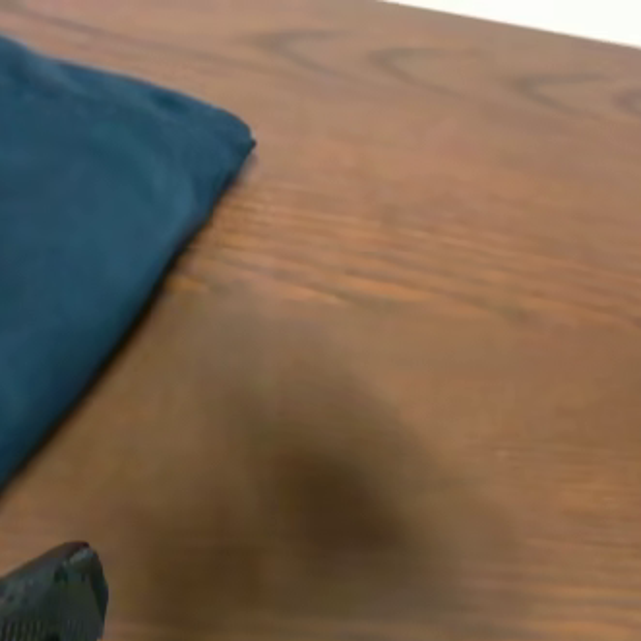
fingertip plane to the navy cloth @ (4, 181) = 23.9 cm
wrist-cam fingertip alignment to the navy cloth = left: 19.4 cm / up: 1.2 cm
